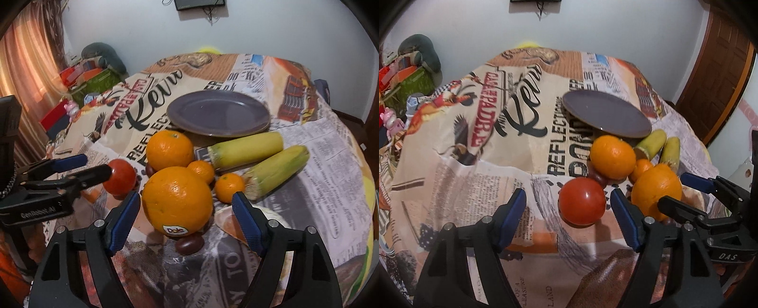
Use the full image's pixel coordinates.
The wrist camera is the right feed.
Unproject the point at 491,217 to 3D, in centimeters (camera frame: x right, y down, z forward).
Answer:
(-4.5, 3.8, 7.0)

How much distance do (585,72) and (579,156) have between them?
36.8 cm

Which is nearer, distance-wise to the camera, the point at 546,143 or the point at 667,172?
the point at 667,172

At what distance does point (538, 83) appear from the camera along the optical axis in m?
0.330

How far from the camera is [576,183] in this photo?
13.9cm

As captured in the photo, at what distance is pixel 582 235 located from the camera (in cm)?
13.5

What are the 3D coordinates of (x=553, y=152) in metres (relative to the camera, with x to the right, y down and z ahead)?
(-0.023, 0.000, 0.208)

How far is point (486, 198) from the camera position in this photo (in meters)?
0.138

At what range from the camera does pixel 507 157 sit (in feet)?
0.603

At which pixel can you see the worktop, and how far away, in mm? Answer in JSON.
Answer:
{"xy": [450, 180], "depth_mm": 153}

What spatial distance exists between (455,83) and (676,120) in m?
0.591

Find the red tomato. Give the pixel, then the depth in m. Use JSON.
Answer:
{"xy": [581, 201], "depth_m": 0.127}

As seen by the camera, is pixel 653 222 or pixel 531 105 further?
pixel 531 105

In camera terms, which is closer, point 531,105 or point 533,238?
point 533,238

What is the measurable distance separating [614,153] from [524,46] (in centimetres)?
128.1

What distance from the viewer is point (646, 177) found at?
14.4 centimetres

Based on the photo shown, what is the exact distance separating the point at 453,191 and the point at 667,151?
34.4 cm

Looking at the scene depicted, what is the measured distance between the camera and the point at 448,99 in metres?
0.196

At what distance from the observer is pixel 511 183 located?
0.158 metres
